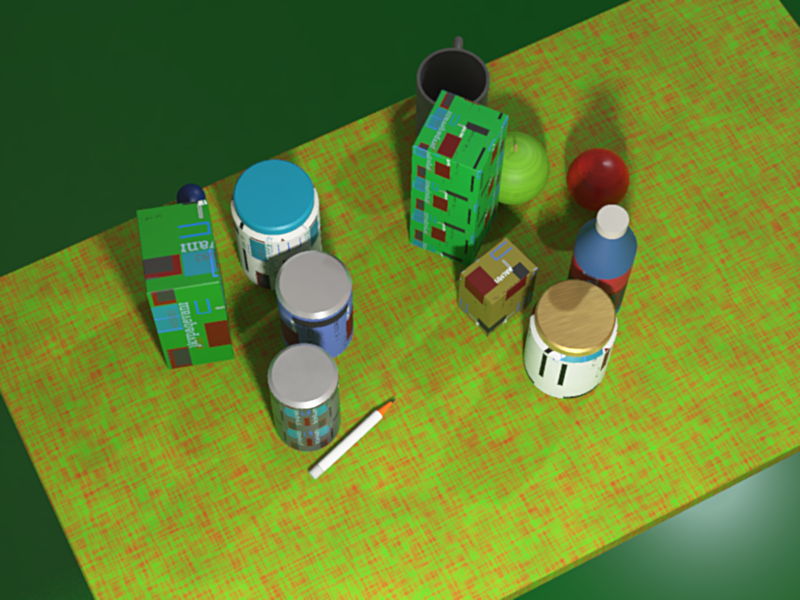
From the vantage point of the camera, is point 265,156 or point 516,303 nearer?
point 516,303

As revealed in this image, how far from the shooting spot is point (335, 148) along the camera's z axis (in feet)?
6.02

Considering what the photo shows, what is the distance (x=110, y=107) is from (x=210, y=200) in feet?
3.90

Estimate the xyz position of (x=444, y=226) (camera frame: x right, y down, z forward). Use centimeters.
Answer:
(4.5, -7.4, 171.9)

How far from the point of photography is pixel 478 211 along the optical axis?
5.497ft

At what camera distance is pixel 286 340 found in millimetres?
1712

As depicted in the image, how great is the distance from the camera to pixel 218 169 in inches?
113.54

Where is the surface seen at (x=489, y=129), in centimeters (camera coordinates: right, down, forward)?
(8.5, -16.2, 161.6)

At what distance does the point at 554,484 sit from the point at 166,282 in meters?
0.43

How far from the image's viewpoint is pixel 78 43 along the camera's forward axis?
9.819 feet

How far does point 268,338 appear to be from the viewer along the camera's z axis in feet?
5.70

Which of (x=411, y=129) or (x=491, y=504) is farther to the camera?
(x=411, y=129)

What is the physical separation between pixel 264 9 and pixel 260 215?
1.45 m

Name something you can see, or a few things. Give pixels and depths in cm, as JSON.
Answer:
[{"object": "pen", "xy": [349, 441], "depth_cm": 167.8}]

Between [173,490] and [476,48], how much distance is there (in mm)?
1514

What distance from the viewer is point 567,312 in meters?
1.63

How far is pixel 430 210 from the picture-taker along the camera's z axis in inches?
67.04
